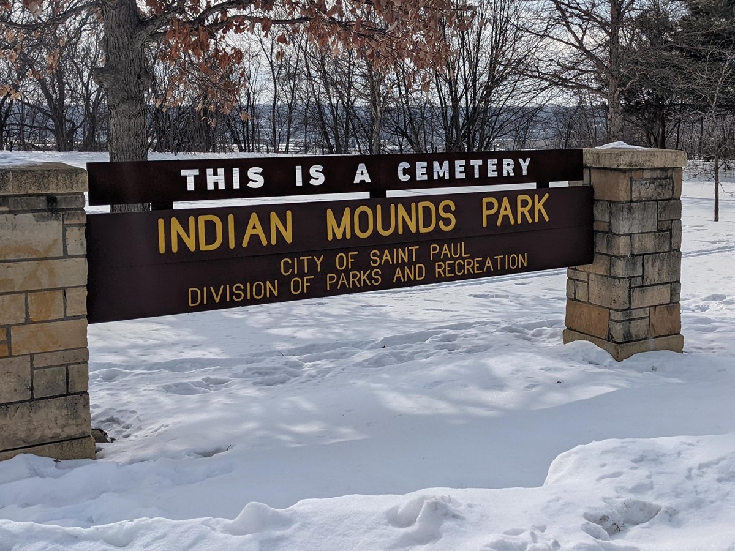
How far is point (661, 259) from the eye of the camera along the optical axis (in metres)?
6.33

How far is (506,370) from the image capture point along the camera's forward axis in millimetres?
5928

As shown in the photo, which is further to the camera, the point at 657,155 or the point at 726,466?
the point at 657,155

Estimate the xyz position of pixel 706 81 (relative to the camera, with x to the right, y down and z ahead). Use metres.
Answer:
(8.56, -4.91, 20.38)

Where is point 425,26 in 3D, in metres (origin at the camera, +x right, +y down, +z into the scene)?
(0.65, -2.75, 8.96)

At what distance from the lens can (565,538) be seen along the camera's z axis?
2833mm

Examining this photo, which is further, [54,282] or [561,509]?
[54,282]

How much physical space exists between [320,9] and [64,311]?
562 cm

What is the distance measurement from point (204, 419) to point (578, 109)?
26.2m

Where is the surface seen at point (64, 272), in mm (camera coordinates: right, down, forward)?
(-1600, -14, 4333)

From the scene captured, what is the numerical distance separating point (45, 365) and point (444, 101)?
27896 millimetres

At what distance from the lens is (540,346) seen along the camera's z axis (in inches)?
259

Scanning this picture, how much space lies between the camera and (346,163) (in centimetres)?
526

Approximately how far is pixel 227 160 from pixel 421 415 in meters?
1.96

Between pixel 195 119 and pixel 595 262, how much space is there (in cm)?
2910

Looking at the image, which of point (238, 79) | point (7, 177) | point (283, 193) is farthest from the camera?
point (238, 79)

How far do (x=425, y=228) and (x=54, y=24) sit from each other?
6319 millimetres

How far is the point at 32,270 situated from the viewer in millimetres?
4246

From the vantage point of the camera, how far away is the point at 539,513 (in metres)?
3.05

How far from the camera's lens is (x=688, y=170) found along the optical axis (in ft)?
94.4

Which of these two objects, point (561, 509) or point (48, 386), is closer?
point (561, 509)

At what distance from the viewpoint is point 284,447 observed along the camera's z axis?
461cm

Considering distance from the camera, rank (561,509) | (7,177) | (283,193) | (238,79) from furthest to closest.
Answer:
(238,79) → (283,193) → (7,177) → (561,509)
